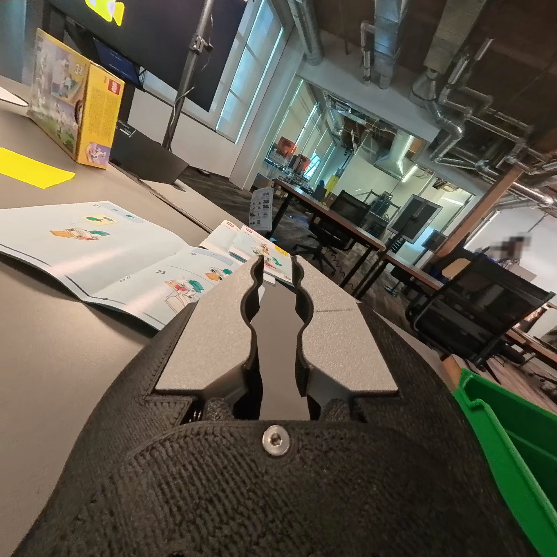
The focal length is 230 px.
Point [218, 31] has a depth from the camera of one hundred seventy-four centimetres.
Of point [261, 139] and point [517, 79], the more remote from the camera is point [261, 139].
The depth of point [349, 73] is four hundred twenty-two centimetres.
